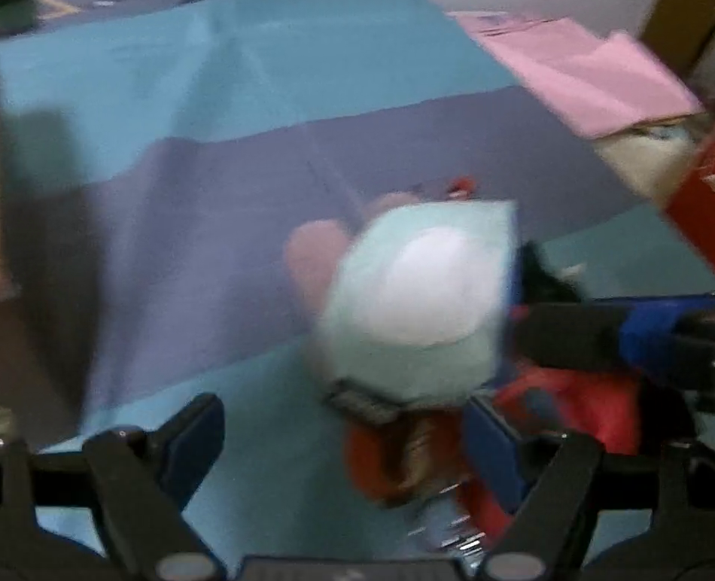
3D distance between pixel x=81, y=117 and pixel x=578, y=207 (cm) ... 38
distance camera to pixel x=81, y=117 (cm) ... 37
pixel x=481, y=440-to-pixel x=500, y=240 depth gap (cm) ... 11
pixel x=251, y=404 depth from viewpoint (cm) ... 26
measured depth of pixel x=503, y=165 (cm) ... 41
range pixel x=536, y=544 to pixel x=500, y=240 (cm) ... 18
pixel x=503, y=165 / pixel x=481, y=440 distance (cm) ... 33
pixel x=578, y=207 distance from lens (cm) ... 40
